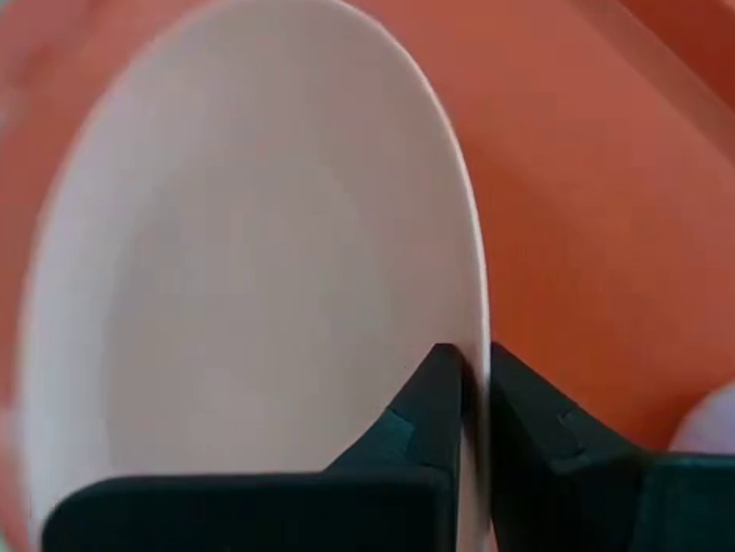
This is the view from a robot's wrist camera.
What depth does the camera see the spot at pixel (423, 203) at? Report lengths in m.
0.121 m
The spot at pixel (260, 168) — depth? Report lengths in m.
0.162 m
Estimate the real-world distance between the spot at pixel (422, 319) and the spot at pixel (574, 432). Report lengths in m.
0.060 m
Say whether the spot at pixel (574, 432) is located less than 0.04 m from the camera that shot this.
No
